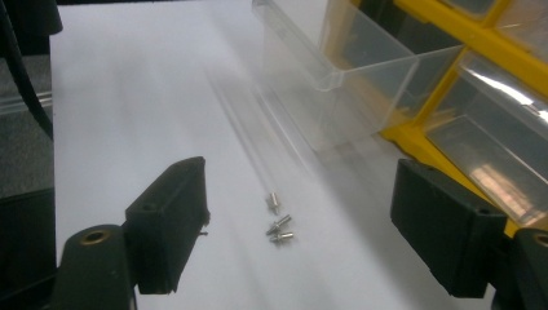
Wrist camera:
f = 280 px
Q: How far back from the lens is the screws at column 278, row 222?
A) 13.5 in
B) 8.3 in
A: B)
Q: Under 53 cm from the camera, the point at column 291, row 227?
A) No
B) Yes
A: B)
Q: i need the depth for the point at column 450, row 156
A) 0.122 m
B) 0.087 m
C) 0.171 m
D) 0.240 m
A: D)
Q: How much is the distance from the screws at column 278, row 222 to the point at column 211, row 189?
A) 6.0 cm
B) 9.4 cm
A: A)
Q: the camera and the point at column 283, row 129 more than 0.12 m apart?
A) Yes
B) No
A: A)
